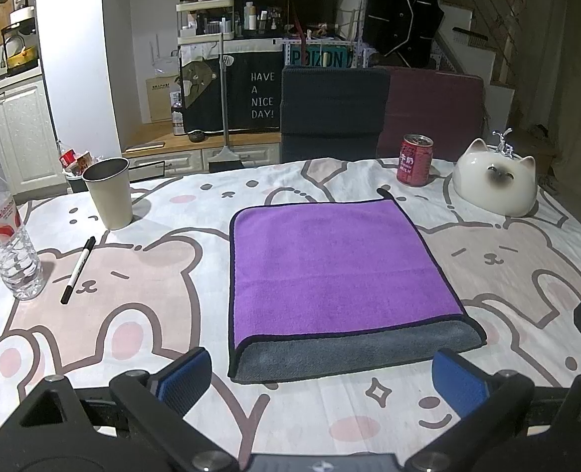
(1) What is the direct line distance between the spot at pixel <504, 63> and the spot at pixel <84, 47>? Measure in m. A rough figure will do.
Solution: 2.6 m
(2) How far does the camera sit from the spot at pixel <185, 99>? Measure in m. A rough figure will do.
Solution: 2.1 m
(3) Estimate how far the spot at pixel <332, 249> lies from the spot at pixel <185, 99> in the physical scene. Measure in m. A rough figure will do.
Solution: 1.9 m
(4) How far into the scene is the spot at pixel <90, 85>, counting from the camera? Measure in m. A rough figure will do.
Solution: 1.8 m
